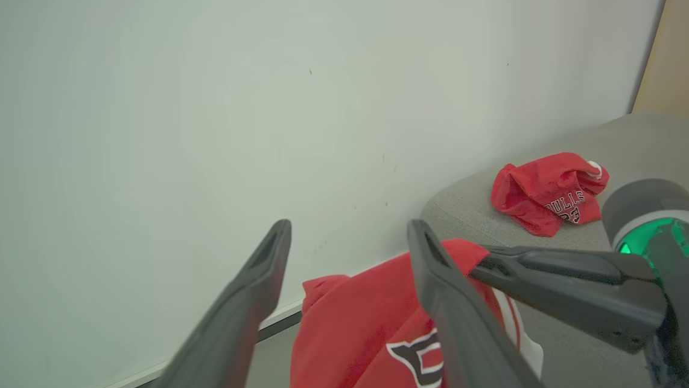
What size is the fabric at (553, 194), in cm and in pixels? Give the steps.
Real span ~ 18.3 cm
Edges: (495, 207), (606, 183)
Apparent span = sqrt((606 - 495)**2 + (207 - 183)**2) = 114 px
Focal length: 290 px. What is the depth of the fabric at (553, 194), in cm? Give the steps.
Distance from the camera = focal length * real span / apparent span = 290 * 18.3 / 114 = 46.6 cm
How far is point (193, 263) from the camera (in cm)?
57.8
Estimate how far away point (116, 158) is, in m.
0.45
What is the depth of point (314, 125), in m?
0.59
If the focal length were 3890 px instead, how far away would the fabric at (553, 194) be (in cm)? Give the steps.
Distance from the camera = focal length * real span / apparent span = 3890 * 18.3 / 114 = 624.4 cm
